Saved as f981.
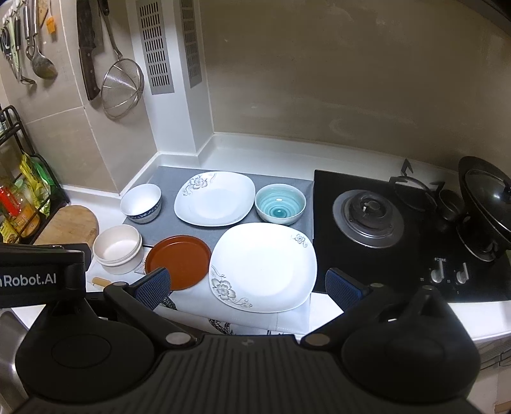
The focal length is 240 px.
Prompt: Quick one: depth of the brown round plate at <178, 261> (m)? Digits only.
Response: 0.511

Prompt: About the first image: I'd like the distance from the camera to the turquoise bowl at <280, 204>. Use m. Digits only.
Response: 0.614

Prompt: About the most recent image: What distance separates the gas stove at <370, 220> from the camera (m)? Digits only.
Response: 0.533

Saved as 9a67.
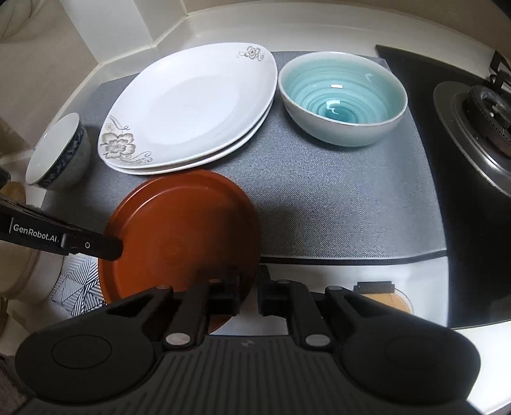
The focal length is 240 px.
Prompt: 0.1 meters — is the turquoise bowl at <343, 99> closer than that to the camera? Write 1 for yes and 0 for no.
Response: 0

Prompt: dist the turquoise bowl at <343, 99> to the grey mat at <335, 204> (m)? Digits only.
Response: 0.129

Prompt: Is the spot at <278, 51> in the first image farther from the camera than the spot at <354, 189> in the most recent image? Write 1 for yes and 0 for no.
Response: 1

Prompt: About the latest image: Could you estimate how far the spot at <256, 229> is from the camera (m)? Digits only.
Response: 0.160

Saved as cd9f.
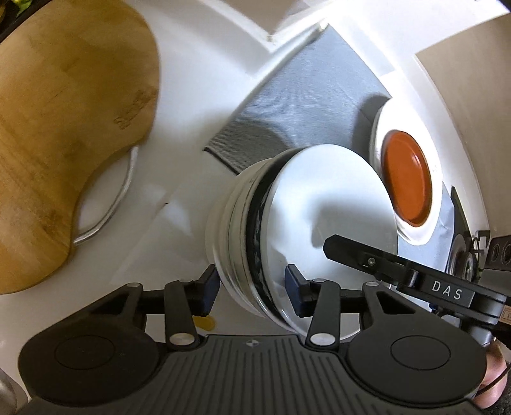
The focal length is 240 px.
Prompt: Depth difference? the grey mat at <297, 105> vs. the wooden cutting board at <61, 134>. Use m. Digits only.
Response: 0.105

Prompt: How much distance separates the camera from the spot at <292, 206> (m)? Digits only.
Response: 0.162

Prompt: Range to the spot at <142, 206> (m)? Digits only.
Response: 0.187

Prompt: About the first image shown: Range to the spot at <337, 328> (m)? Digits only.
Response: 0.062

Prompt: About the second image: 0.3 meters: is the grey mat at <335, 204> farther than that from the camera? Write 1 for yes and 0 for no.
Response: 0

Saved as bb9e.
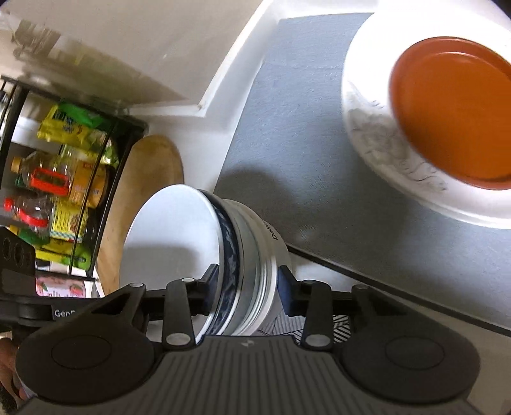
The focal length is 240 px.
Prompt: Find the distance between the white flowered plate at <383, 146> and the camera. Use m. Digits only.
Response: 0.156

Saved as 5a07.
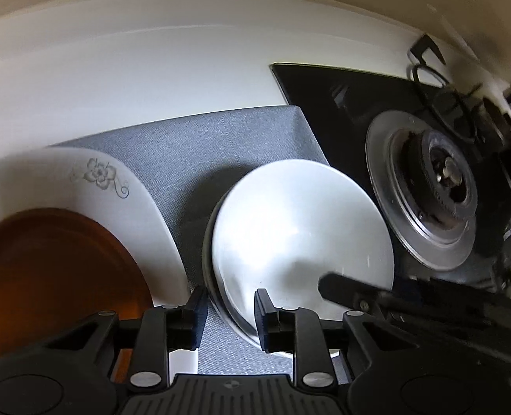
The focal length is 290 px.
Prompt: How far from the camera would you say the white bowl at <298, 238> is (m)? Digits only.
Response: 0.184

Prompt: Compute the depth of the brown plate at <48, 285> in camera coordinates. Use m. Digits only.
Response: 0.148

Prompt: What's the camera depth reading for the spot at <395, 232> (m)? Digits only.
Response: 0.273

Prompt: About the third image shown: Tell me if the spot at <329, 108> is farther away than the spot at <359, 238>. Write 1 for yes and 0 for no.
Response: 1

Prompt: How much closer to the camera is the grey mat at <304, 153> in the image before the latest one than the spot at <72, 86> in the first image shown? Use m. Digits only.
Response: 0.150

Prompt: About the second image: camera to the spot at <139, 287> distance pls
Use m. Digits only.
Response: 0.166

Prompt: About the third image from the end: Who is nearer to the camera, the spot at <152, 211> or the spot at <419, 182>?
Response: spot at <152, 211>

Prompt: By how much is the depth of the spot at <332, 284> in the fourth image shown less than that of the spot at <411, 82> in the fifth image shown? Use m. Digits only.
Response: 0.220

